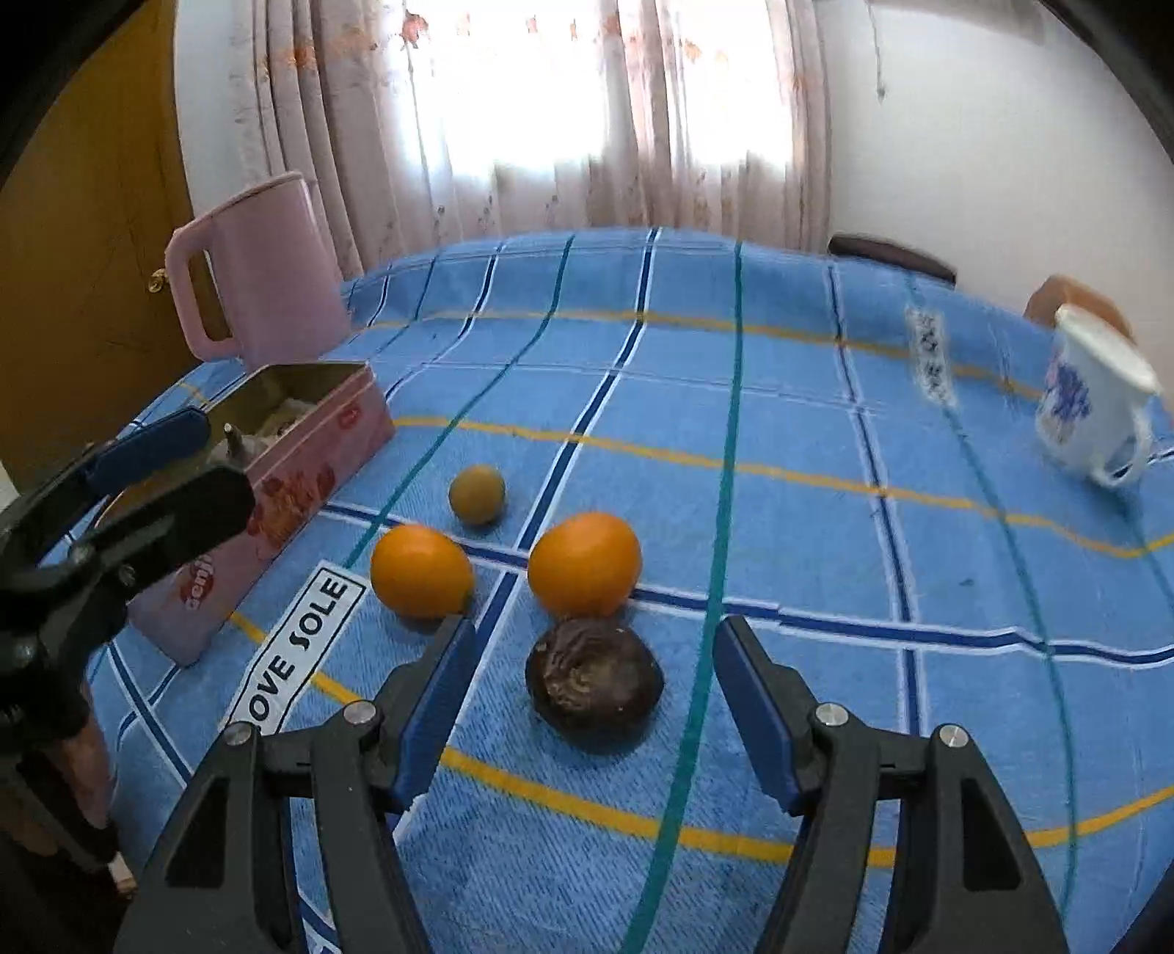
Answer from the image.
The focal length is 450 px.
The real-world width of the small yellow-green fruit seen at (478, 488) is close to 2.5 centimetres.
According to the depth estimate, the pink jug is 32.3 centimetres from the camera.
